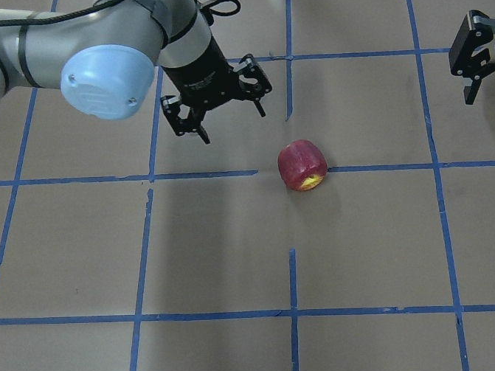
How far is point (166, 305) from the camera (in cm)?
79.9
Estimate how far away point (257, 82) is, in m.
0.714
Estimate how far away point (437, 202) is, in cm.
84.3
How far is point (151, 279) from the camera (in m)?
0.823
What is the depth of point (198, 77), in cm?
63.3
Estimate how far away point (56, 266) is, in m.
0.835
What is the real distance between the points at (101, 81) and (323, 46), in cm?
60.7
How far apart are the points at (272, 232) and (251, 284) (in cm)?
9.1
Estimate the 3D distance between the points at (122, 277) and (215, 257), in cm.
15.3
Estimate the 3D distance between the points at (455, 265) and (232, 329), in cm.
35.8
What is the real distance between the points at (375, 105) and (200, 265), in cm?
41.7
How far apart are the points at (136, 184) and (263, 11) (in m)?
0.432
